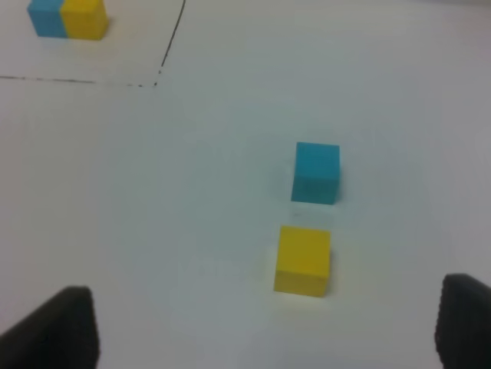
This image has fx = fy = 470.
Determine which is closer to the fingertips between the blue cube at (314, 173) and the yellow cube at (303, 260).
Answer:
the yellow cube
